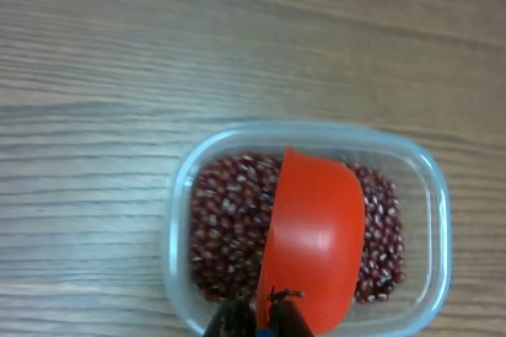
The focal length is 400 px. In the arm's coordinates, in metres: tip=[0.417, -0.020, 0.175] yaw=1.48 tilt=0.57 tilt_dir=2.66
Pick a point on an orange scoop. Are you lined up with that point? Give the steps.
Orange scoop: pixel (316, 230)
Going straight down, the gripper lands at: (213, 255)
Offset right in the image ≈ 0.018 m
Offset up in the image ≈ 0.021 m
Image right, in the arm's axes = (cos(yaw), sin(yaw)) = (cos(1.48), sin(1.48)) = (0.091, 0.996)
Image up, in the arm's axes = (-sin(yaw), cos(yaw)) = (-0.996, 0.091)
Move = offset right × image right + offset up × image up = 0.018 × (0.091, 0.996) + 0.021 × (-0.996, 0.091) = (-0.019, 0.020) m
New position = tip + move = (0.417, -0.020) + (-0.019, 0.020) = (0.398, 0.000) m
Distance to move = √((-0.019)² + 0.020²) = 0.028 m
Lined up (within 0.02 m)? 0.028 ≥ 0.02, so no
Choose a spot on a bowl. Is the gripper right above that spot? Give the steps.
Bowl: pixel (387, 321)
Going straight down, the gripper lands at: (213, 255)
Offset right in the image ≈ 0.095 m
Offset up in the image ≈ -0.035 m
Image right, in the arm's axes = (cos(yaw), sin(yaw)) = (cos(1.48), sin(1.48)) = (0.091, 0.996)
Image up, in the arm's axes = (-sin(yaw), cos(yaw)) = (-0.996, 0.091)
Move = offset right × image right + offset up × image up = 0.095 × (0.091, 0.996) + (-0.035) × (-0.996, 0.091) = (0.044, 0.091) m
New position = tip + move = (0.417, -0.020) + (0.044, 0.091) = (0.461, 0.071) m
Distance to move = √(0.044² + 0.091²) = 0.101 m
Lined up (within 0.02 m)? 0.101 ≥ 0.02, so no
